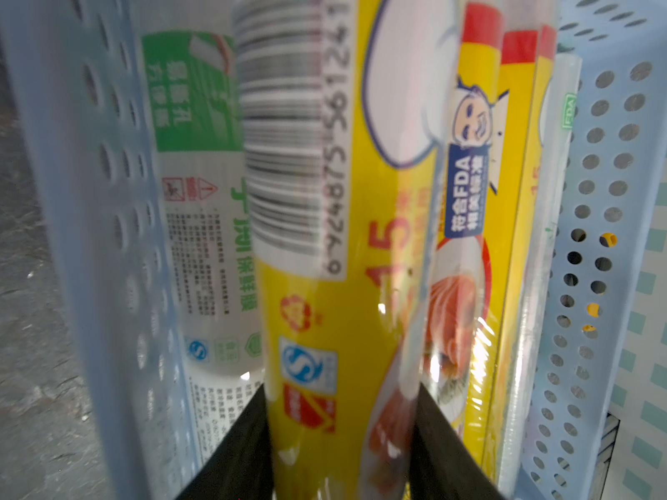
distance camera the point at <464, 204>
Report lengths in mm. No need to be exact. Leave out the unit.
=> 96
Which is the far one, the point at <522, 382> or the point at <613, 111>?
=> point at <522, 382>
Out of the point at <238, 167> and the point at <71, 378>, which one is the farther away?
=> point at <71, 378>
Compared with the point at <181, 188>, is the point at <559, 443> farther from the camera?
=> Yes.
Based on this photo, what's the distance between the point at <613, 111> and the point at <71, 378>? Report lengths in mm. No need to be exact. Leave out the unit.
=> 326
